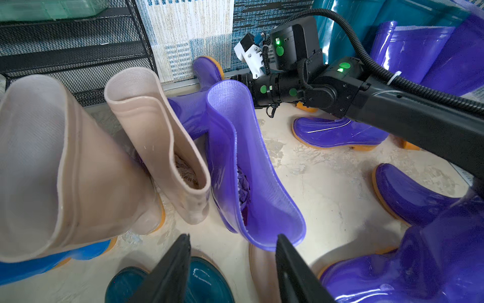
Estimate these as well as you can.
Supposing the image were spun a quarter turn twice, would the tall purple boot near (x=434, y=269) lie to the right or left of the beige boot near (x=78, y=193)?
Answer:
left
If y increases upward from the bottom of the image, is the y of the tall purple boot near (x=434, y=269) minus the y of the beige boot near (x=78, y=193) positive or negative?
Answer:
negative
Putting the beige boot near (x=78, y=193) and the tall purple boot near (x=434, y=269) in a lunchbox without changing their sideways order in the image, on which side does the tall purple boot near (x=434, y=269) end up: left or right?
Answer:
right
